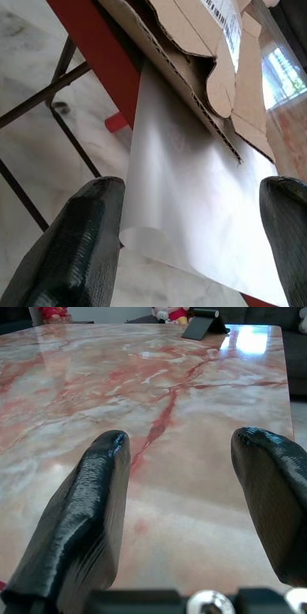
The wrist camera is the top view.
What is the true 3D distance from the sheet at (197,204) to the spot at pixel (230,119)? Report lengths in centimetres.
distance from the sheet at (197,204) to the spot at pixel (230,119) is roughly 5.6 centimetres
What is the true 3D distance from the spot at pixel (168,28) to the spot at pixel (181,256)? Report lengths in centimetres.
distance from the spot at pixel (168,28) to the spot at pixel (181,256) is roughly 9.2 centimetres
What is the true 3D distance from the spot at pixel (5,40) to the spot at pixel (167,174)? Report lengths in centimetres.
distance from the spot at pixel (5,40) to the spot at pixel (167,174) is roughly 112.0 centimetres
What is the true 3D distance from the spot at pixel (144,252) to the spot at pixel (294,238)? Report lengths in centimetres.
distance from the spot at pixel (144,252) to the spot at pixel (294,238) is roughly 4.2 centimetres
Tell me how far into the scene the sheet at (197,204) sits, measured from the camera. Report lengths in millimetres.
The sheet at (197,204) is at a depth of 116 millimetres.
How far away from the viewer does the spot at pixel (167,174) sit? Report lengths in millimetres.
Measured from the camera, the spot at pixel (167,174) is 109 millimetres away.
